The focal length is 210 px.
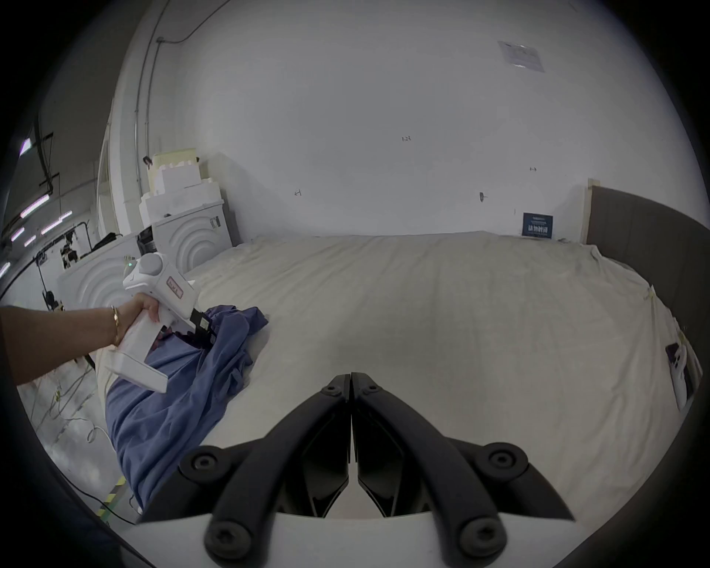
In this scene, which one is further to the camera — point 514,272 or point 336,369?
point 514,272

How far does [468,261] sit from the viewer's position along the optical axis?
572mm

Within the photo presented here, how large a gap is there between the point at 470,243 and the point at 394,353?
2.038 feet

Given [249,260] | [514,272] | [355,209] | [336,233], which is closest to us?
[514,272]

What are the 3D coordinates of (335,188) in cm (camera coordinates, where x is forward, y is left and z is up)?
(103.7, 10.5, 51.1)

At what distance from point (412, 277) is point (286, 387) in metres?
0.393

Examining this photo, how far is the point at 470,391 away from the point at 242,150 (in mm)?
1647

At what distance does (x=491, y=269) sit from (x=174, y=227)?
1.515m

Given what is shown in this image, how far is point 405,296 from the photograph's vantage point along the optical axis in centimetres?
44.9

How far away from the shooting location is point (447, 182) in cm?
83.3

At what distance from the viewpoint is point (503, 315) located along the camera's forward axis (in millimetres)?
334

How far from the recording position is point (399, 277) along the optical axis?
536 mm

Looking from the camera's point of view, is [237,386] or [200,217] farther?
[200,217]

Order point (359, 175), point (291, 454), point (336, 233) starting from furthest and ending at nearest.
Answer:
point (336, 233) → point (359, 175) → point (291, 454)

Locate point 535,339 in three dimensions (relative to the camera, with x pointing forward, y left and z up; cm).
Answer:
(26.3, -30.7, -9.4)

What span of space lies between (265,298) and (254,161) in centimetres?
110.7

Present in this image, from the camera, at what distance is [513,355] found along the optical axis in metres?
0.253

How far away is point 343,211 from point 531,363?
3.437ft

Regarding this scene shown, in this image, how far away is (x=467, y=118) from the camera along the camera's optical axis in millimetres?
651

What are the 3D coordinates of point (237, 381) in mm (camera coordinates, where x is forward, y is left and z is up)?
(266, 179, -147)

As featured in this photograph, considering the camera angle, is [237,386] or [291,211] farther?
[291,211]

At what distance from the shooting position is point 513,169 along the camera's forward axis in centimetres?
67.8

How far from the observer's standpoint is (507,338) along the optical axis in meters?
0.285
